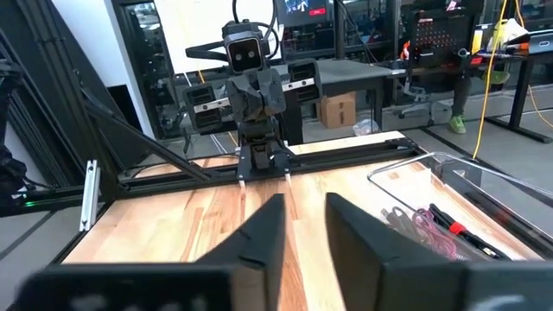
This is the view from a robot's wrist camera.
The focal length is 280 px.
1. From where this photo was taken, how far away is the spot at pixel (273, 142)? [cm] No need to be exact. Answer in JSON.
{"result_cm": 67}
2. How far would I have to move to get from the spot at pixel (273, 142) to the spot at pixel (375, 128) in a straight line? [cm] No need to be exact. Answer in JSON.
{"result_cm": 200}
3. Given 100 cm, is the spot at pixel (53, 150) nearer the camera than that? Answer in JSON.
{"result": false}
